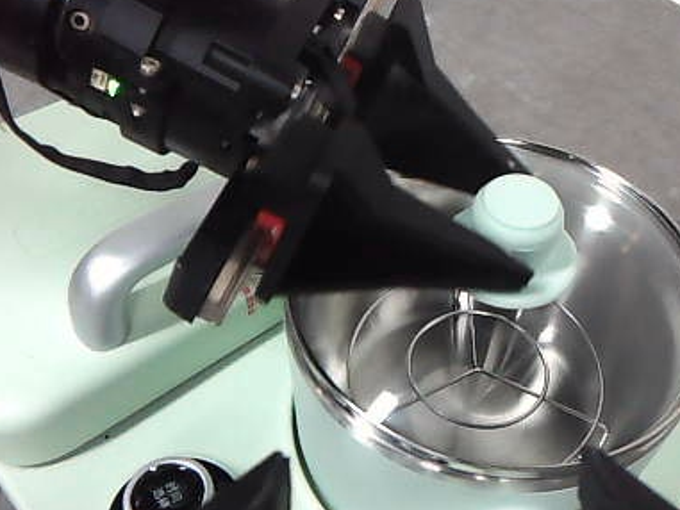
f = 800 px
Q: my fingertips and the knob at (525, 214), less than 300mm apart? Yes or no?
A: Yes
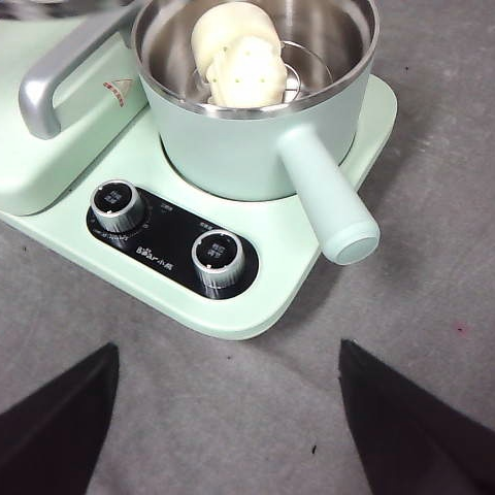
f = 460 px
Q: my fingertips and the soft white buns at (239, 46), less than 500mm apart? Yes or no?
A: Yes
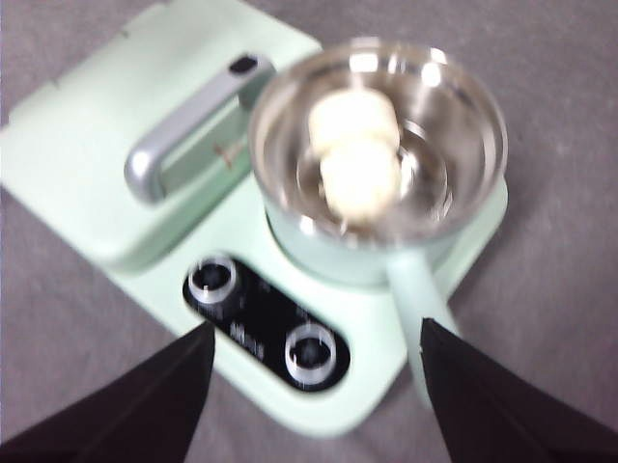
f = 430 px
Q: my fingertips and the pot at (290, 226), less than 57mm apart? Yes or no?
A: No
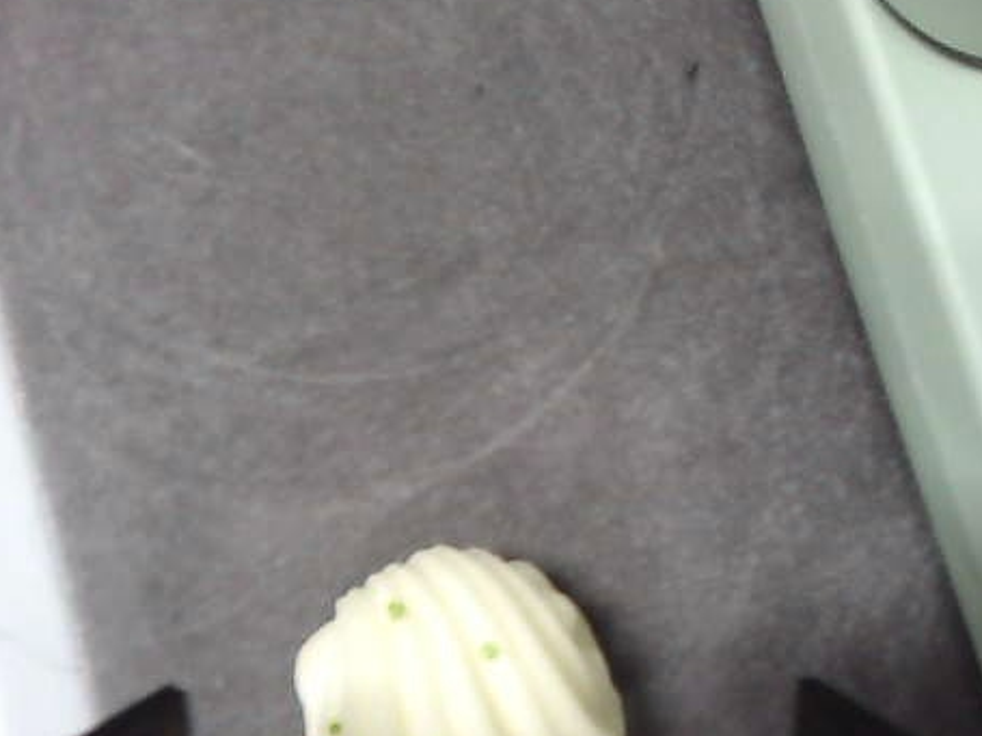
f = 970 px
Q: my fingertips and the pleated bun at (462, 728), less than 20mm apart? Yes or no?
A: No
